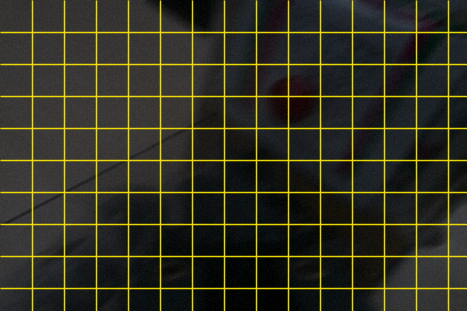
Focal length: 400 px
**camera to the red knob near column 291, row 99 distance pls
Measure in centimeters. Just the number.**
14.1

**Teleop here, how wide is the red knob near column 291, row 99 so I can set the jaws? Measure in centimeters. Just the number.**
1.7

